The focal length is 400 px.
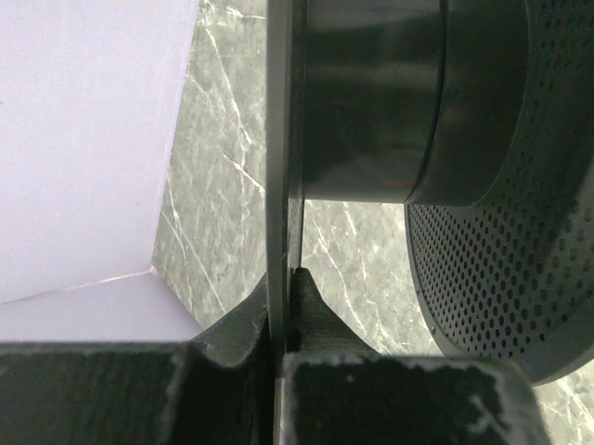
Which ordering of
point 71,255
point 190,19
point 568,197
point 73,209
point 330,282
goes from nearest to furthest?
point 568,197 < point 330,282 < point 190,19 < point 73,209 < point 71,255

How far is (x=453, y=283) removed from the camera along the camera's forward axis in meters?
0.148

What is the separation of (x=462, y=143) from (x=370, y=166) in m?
0.028

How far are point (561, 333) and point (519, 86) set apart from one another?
0.066 metres

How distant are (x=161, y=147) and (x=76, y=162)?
0.118 m

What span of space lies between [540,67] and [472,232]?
0.185ft

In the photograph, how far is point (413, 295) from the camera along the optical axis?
0.367m

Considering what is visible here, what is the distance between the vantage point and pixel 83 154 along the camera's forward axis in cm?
54.3

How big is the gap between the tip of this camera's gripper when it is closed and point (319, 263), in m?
0.296

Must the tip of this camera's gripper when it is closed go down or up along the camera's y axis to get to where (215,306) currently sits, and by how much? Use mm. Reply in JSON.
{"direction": "down", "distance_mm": 107}

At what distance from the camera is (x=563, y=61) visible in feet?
0.306

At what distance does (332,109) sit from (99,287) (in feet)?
2.249

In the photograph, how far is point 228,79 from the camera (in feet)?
1.629

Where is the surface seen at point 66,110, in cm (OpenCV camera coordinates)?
(-28.2, -13.7, 49.7)

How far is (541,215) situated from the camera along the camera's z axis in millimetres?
100

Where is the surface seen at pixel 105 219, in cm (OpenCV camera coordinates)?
(-29.5, -0.5, 62.6)

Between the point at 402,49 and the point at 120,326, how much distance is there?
2.113 feet

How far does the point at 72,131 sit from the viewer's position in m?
0.516

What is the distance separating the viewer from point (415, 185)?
0.130m

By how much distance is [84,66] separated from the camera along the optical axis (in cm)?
48.1

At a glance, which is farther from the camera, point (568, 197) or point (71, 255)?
point (71, 255)

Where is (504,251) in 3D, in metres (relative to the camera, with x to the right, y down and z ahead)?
(0.062, 0.009, 0.118)

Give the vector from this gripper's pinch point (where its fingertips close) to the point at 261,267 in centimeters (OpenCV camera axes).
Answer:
(-4.4, 3.9, 36.4)

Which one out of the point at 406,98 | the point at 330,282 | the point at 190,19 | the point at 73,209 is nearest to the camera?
the point at 406,98

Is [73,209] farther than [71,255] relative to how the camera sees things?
No

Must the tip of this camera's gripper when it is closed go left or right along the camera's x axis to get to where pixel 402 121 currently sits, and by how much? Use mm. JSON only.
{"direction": "right", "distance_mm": 32}

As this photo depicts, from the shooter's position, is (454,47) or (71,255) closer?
(454,47)
